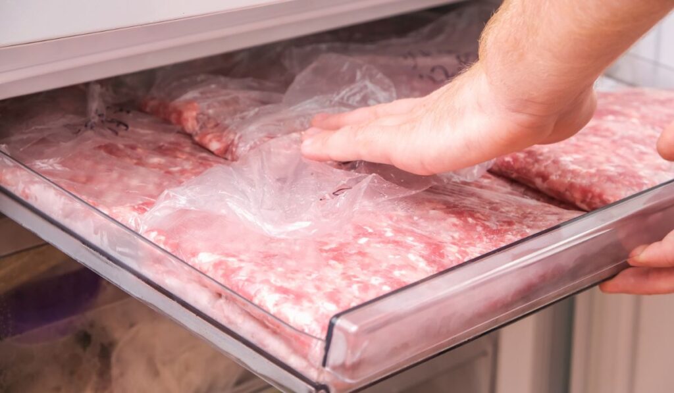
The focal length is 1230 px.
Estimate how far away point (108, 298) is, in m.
0.862
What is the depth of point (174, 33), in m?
0.782
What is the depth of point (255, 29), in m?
0.827
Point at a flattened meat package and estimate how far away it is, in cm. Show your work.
Position in the image: (330, 243)
Endpoints: (148, 236), (576, 213)
Size in the image = √((576 - 148)² + (236 - 213)²) = 429 px
Physical size ≈ 25.0 cm
Distance = focal length · physical size / size in the image = 1230 · 25.0 / 429 = 71.7 cm
